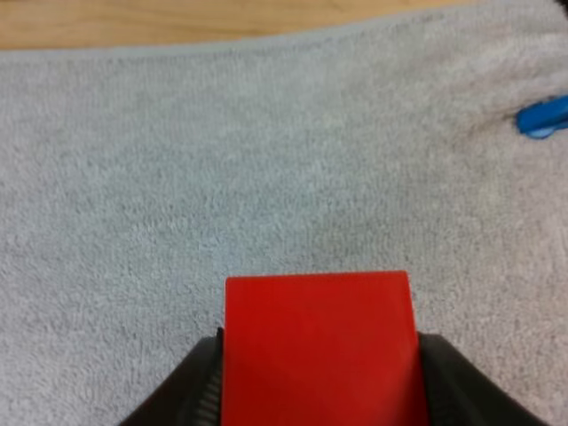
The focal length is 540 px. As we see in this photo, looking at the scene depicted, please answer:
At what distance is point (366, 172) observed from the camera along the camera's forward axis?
23.4 centimetres

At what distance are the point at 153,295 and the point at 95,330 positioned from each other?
24 millimetres

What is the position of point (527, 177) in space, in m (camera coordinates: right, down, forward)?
(0.102, -0.019, 0.235)

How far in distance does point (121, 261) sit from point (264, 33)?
0.129m

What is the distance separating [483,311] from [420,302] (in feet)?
0.080

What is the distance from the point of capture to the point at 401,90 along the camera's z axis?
0.820 feet

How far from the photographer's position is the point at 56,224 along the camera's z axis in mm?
222

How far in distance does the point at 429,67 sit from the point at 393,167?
0.057 meters

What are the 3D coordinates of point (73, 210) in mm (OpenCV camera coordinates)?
(-90, -4, 224)

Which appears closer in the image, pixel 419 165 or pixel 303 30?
pixel 419 165

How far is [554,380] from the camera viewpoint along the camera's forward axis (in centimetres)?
20.3

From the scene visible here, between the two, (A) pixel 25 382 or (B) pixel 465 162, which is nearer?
(A) pixel 25 382

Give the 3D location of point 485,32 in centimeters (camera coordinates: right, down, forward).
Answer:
(9.4, -9.1, 26.3)

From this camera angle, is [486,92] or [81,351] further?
[486,92]

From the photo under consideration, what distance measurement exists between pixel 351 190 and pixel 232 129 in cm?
5.9

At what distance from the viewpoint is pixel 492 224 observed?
22.6cm

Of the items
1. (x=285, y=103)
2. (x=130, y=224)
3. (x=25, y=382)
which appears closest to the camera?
(x=25, y=382)

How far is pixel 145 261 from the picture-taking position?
217mm

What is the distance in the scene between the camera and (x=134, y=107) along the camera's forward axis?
244mm

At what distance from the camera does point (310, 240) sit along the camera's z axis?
0.728 feet

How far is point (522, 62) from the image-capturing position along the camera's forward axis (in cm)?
25.7

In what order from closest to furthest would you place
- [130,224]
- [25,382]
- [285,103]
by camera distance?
[25,382]
[130,224]
[285,103]

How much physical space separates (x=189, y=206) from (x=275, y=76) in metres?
0.075
